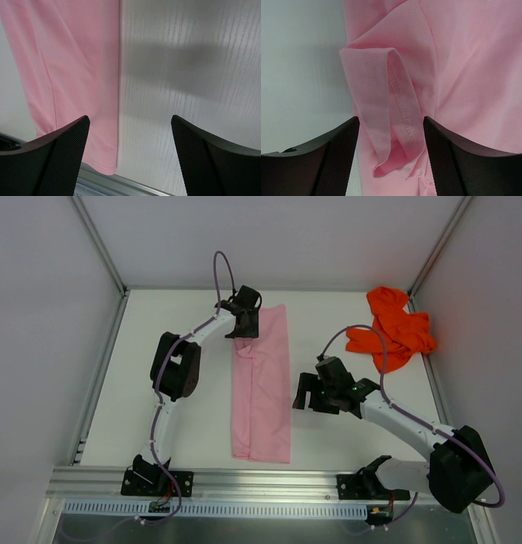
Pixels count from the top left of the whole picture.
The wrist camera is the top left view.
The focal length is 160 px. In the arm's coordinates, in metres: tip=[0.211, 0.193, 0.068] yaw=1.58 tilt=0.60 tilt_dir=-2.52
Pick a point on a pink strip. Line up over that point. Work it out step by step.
Pink strip: at (73, 53)
Where the gripper would land: (147, 96)
Gap right in the image ≈ -0.104 m
Gap up in the image ≈ 0.049 m
Image right, in the arm's axes = (cos(yaw), sin(yaw)) = (cos(1.58), sin(1.58)) = (-0.009, 1.000)
Image up, in the arm's axes = (-sin(yaw), cos(yaw)) = (-1.000, -0.009)
Move = gap right × image right + gap up × image up = -0.104 × (-0.009, 1.000) + 0.049 × (-1.000, -0.009) = (-0.048, -0.104) m
New position = tip + move = (0.211, 0.193) + (-0.048, -0.104) = (0.163, 0.089) m
Length of the move = √((-0.048)² + (-0.104)²) = 0.115 m
Lined up before moving (within 0.02 m)? 0.115 ≥ 0.02, so no
